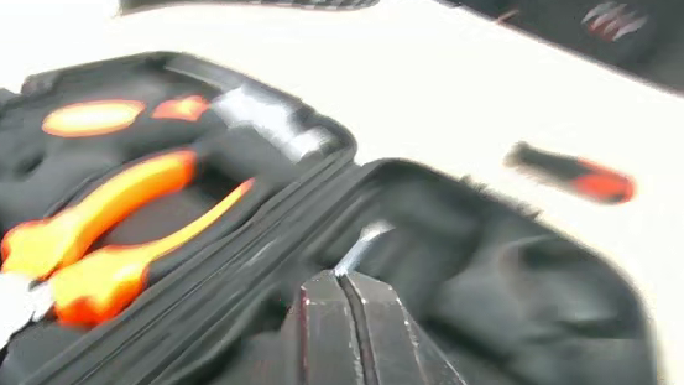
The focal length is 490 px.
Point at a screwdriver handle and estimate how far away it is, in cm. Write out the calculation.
Location: (585, 177)
Endpoints: (514, 149), (633, 196)
Size in the image = sqrt((633 - 514)**2 + (196 - 149)**2) = 128 px
Real size ~ 8.8 cm
Depth = focal length * real size / size in the image = 490 * 8.8 / 128 = 33.7 cm
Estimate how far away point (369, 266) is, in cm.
19.6
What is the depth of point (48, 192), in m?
0.175
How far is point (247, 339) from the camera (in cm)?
15.1
